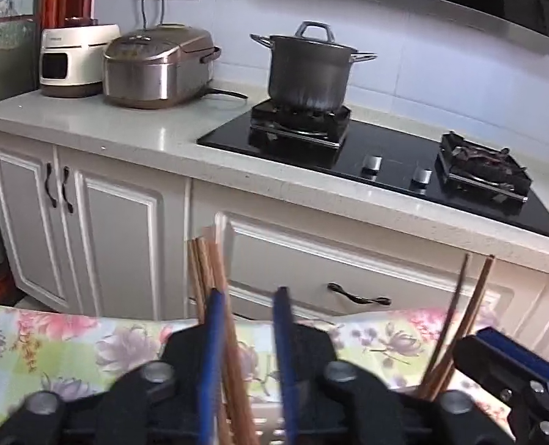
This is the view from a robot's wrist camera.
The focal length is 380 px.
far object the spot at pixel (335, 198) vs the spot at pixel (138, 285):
spot at pixel (138, 285)
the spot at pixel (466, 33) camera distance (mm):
901
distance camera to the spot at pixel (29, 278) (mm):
1105
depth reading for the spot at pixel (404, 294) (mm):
695
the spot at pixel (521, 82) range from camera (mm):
910
